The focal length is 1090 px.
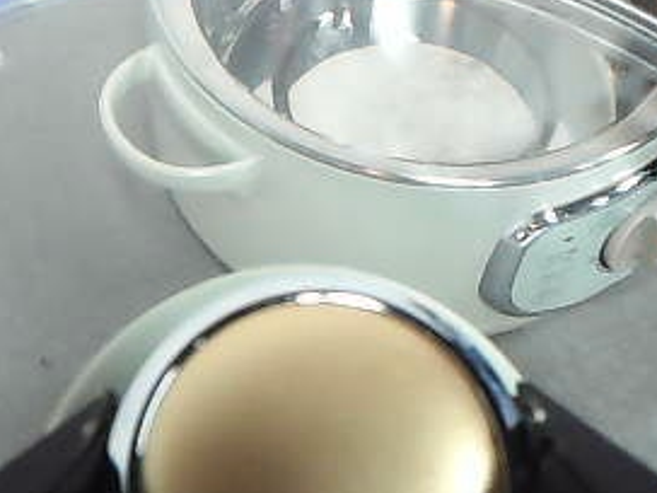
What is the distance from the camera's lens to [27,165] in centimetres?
53.6

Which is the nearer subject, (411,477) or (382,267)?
(411,477)

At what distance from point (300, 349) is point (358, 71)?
1.298ft

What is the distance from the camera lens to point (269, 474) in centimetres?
10.8

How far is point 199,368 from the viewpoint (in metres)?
0.11

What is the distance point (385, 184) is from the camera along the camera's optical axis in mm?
378

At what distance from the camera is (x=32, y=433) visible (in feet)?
1.53

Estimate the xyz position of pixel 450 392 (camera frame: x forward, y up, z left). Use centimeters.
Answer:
(11.2, -1.5, -1.2)

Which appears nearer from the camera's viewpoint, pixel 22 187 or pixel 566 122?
pixel 566 122

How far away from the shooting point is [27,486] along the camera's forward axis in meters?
0.10

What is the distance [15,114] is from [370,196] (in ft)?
0.81

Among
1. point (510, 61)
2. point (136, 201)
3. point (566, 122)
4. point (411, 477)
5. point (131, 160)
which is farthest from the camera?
point (136, 201)

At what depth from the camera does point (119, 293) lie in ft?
1.65

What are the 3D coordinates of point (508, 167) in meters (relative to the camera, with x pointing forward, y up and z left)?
(0.381, 0.027, -0.063)

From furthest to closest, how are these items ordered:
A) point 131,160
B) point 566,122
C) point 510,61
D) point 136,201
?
point 136,201 > point 510,61 > point 566,122 > point 131,160

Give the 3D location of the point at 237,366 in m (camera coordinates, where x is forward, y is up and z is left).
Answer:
(0.112, -0.012, 0.009)

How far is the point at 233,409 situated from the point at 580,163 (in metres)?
0.29

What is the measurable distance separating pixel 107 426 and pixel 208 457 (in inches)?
0.61

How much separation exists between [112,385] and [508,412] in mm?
49

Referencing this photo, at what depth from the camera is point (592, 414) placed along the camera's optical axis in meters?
0.48

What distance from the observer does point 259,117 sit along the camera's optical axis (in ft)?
1.26

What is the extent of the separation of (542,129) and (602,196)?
0.294 feet
